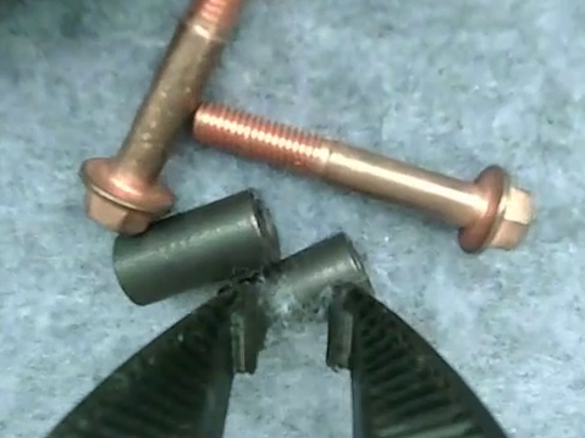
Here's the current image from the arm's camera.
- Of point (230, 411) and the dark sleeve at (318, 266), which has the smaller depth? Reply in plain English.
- Of the two, point (230, 411) and the dark sleeve at (318, 266), the one nearest the camera is the dark sleeve at (318, 266).
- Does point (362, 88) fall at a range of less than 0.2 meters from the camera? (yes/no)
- yes
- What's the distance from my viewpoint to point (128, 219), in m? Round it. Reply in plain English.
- The z-distance from the camera to point (128, 219) is 0.12 meters.
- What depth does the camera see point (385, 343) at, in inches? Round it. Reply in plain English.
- Point (385, 343) appears at a camera distance of 4 inches.
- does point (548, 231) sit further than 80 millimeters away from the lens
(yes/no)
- yes
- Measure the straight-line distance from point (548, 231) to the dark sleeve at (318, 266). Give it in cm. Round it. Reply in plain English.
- distance from point (548, 231) to the dark sleeve at (318, 266) is roughly 6 centimeters
